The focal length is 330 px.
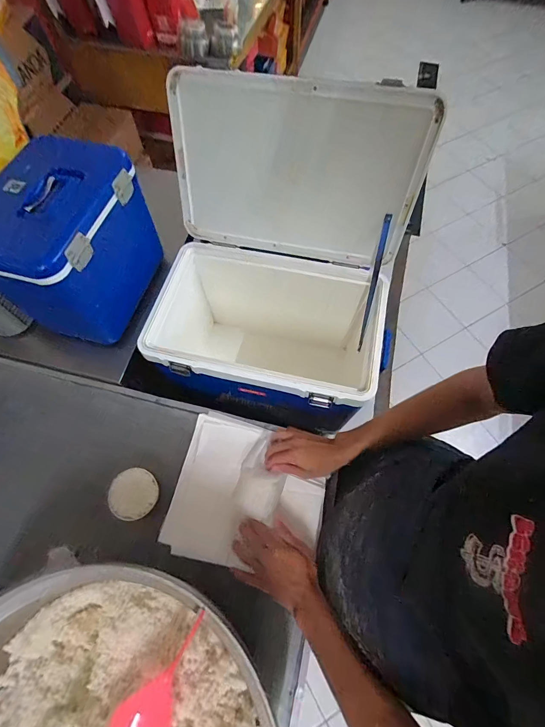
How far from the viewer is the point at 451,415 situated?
502 mm

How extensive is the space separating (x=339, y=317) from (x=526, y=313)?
1.43m

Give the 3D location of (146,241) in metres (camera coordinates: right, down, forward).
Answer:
(-0.287, -0.275, 0.737)

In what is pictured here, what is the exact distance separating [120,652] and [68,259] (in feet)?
1.95

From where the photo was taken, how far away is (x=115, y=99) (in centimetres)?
154.4

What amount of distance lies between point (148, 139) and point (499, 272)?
6.445 ft

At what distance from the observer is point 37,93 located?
133.1 cm

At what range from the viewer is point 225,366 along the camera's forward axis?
0.65 metres

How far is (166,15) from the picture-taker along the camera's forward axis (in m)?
1.28

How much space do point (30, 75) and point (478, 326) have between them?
7.373ft

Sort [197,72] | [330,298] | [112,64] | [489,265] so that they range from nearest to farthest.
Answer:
[197,72] → [330,298] → [112,64] → [489,265]

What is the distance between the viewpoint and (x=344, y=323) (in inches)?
35.52

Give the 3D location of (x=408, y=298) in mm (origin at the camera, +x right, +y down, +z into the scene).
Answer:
(715, -337, 1746)

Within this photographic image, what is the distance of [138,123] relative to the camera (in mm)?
1624

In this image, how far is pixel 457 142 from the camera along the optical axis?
2255 mm

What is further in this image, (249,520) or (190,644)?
(249,520)

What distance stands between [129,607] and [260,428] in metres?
0.36

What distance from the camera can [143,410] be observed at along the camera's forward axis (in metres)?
0.71

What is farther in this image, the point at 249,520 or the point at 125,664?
the point at 249,520

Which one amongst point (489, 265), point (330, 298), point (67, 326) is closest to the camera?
point (67, 326)

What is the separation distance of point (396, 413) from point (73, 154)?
0.75m

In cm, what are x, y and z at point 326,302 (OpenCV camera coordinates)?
(13.8, -15.5, 84.7)

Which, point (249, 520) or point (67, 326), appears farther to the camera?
point (67, 326)
